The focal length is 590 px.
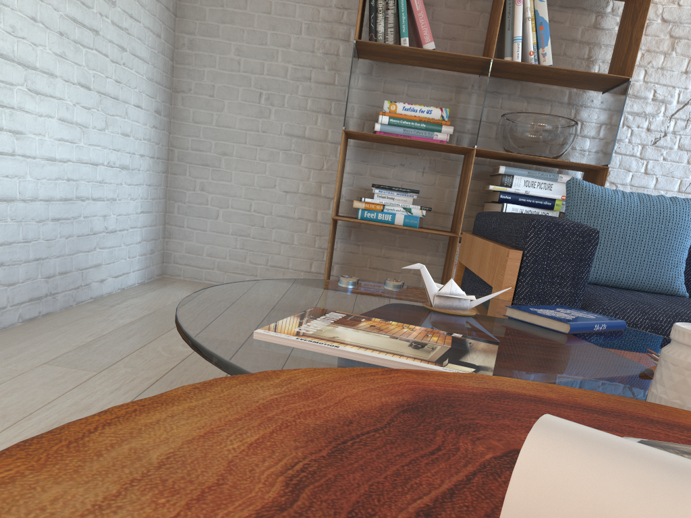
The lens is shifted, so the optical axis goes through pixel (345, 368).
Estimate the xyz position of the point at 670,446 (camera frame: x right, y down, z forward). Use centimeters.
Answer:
(19, 5, 34)

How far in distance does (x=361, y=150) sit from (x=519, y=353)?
2667mm

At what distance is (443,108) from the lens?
2911mm

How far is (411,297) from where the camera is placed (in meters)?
1.35

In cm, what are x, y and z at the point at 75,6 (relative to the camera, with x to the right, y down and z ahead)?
(-102, -136, 221)

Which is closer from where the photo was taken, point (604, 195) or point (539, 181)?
point (604, 195)

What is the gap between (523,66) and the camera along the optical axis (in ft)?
9.26

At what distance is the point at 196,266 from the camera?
355 centimetres

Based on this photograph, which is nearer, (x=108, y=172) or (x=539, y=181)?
(x=108, y=172)

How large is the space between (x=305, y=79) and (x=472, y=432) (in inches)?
127

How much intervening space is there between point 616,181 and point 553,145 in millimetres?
606

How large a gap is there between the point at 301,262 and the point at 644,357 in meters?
2.64

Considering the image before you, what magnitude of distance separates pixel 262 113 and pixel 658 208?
6.98ft

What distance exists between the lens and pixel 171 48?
10.4 feet

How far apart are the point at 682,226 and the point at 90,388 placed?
7.10 feet

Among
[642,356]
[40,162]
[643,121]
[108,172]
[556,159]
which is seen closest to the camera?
[642,356]

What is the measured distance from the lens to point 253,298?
1.08 m

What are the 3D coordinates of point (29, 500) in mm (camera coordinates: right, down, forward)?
(-157, 66, 293)

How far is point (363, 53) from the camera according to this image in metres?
3.02

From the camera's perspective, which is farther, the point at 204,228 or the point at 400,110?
the point at 204,228

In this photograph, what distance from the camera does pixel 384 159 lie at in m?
3.32

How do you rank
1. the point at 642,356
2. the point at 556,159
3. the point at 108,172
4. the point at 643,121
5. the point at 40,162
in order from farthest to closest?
the point at 643,121, the point at 556,159, the point at 108,172, the point at 40,162, the point at 642,356

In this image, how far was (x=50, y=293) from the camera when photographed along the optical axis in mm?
2346
